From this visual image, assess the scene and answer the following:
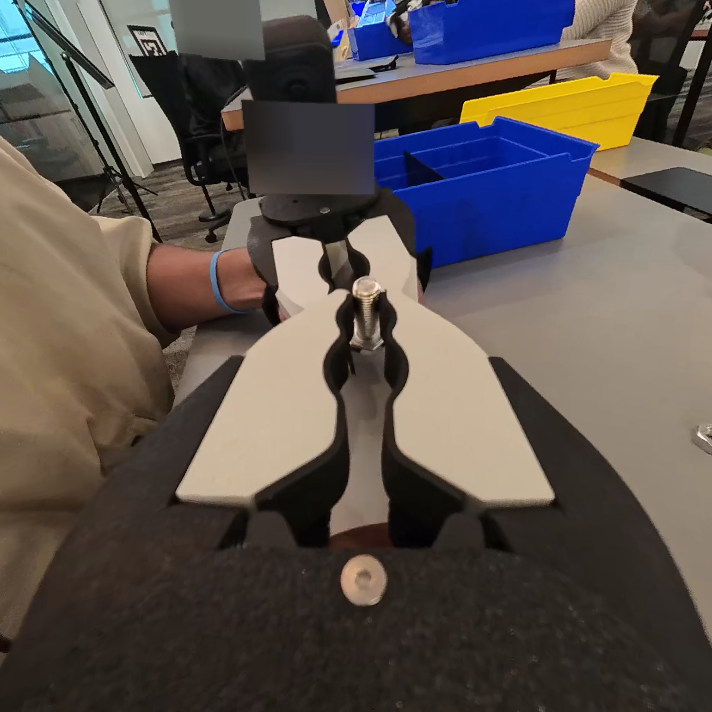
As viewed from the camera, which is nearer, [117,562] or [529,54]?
[117,562]

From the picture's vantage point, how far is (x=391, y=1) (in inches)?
113.37

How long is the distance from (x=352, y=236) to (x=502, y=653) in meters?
0.184

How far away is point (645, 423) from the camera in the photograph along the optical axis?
238mm

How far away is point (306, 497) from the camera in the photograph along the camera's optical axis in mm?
72

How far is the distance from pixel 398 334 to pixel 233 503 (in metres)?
0.058

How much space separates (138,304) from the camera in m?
0.370

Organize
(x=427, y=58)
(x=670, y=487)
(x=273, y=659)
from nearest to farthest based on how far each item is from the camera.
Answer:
(x=273, y=659) < (x=670, y=487) < (x=427, y=58)

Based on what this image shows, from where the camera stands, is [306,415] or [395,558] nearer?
[395,558]

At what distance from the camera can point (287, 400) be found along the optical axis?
0.084 meters

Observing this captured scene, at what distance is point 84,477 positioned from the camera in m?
0.282

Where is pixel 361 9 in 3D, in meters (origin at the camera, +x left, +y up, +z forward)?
(-0.053, 2.978, 2.917)

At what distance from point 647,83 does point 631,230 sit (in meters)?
0.358

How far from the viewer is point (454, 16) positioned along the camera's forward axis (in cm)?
65.3

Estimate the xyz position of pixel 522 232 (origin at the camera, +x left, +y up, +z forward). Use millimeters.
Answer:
(-189, 141, 402)

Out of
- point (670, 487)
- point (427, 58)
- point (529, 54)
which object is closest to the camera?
point (670, 487)

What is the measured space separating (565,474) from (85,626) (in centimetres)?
7.5

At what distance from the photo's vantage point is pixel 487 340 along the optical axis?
319 mm

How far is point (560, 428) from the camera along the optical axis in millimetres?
76

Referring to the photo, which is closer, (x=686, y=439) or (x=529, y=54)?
(x=686, y=439)

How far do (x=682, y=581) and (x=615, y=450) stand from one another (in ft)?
0.690

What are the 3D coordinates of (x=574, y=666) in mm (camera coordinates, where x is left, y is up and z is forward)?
(-25, -35, 45)

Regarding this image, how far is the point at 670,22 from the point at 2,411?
186.1cm
